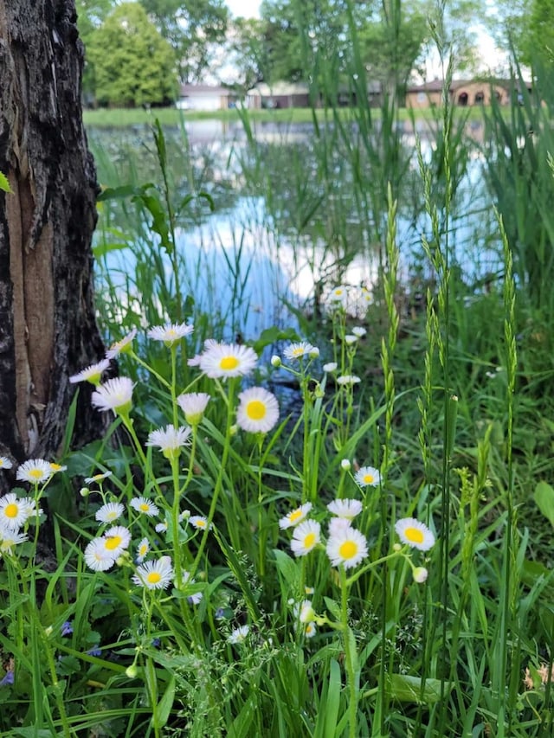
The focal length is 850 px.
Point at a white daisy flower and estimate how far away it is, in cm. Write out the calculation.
Position in the image: (227, 360)
Edge pixels: (198, 362), (257, 359)
Apparent size = sqrt((257 - 198)**2 + (362 - 359)**2) = 59 px
Actual size ~ 2.5 cm
Depth = focal length * actual size / apparent size = 850 * 2.5 / 59 = 36.0 cm
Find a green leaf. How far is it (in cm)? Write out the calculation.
Position in the image: (157, 219)
Edge pixels: (144, 193), (171, 252)
Apparent size = sqrt((171 - 144)**2 + (252 - 193)**2) = 65 px
Actual size ~ 4.2 cm
Depth = focal length * actual size / apparent size = 850 * 4.2 / 65 = 54.9 cm
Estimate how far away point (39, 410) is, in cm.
50.6
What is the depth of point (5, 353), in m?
0.488
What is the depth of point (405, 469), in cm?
63.1
